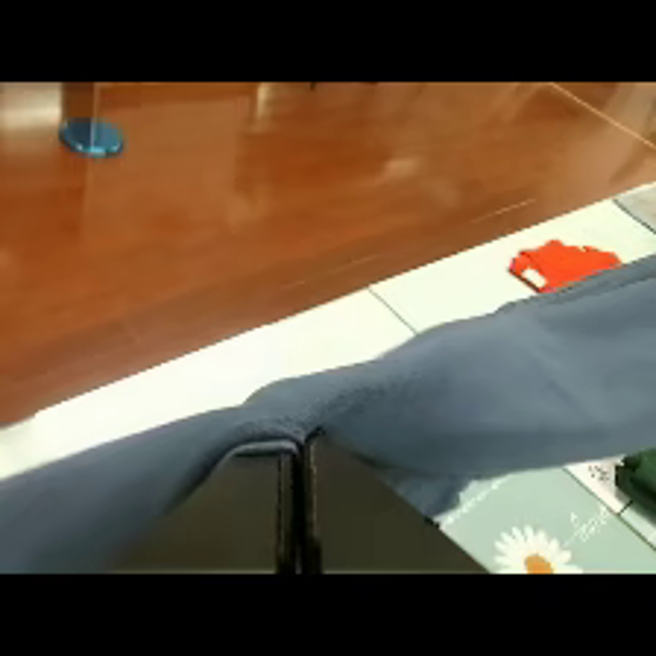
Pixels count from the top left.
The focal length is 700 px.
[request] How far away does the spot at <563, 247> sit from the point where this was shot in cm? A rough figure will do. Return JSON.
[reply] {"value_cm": 147}
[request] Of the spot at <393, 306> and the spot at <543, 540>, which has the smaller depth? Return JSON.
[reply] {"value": "spot at <543, 540>"}
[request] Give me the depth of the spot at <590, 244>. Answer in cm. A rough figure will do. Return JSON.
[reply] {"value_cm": 153}
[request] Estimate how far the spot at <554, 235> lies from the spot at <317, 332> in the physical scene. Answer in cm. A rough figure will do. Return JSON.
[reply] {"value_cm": 72}
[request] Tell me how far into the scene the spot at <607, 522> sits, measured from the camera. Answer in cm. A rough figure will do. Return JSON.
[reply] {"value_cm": 97}
